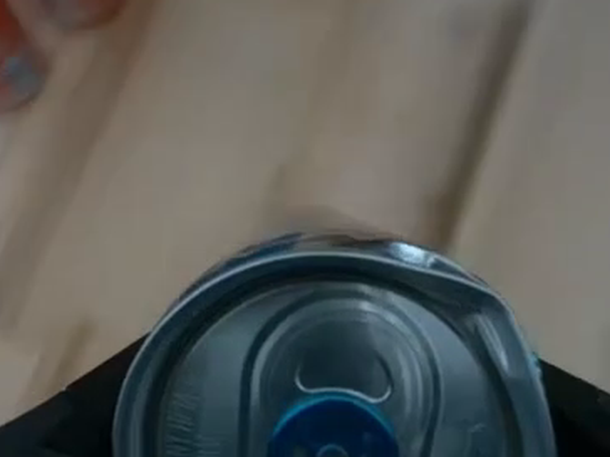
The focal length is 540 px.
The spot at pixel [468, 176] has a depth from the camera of 364 mm.
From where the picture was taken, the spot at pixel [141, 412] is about 64 mm away.
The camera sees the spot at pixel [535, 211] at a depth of 316 mm.
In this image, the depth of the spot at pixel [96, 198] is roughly 322 mm.
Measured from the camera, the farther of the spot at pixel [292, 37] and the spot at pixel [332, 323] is the spot at pixel [292, 37].
